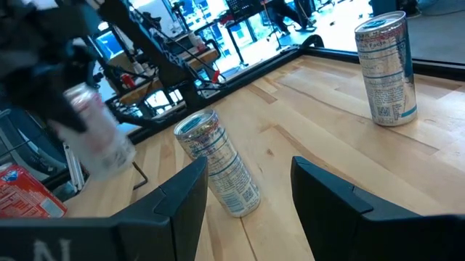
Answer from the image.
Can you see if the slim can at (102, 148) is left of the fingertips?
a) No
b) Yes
b)
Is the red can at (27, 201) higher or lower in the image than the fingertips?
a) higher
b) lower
b)
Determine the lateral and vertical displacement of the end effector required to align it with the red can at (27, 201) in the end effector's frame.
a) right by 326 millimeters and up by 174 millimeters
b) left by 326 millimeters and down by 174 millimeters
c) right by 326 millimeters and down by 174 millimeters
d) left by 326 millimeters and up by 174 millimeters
b)
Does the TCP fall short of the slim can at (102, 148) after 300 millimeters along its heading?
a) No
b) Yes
a)
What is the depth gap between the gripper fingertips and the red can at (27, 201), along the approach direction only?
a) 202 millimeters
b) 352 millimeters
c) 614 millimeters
a)
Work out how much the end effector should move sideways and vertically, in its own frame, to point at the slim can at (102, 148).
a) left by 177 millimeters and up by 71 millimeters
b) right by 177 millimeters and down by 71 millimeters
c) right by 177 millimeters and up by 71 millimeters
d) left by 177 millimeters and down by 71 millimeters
d)
